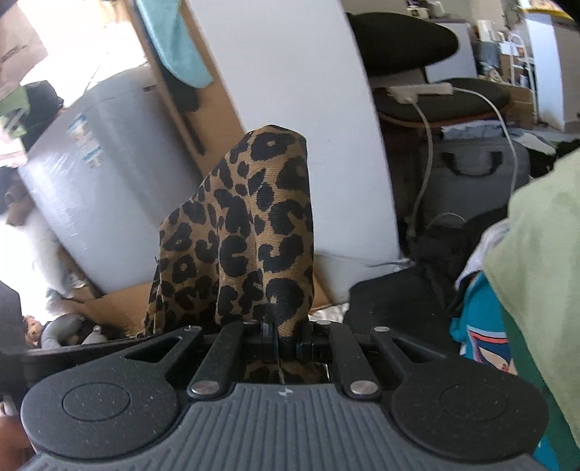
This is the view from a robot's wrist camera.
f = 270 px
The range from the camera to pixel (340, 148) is 0.464 m.
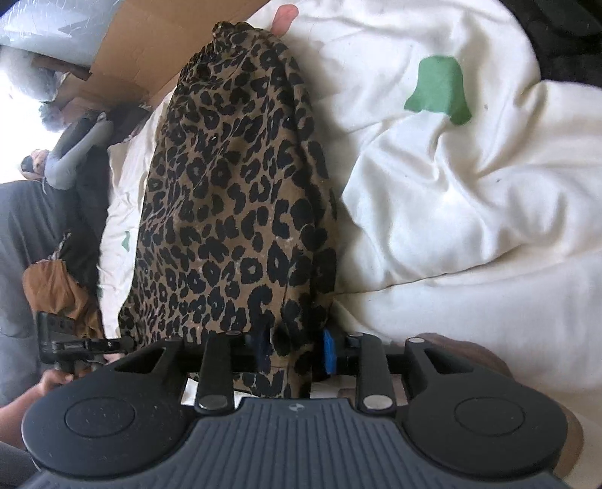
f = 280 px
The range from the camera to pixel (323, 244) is 0.138 m.
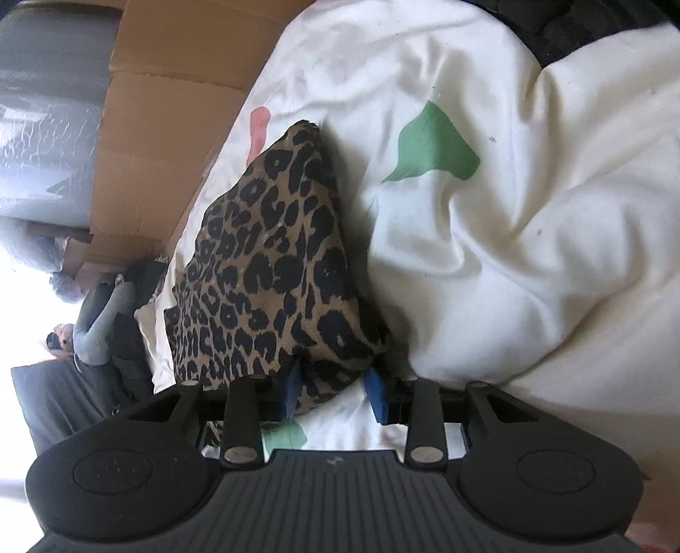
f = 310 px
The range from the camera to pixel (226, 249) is 0.225 m.
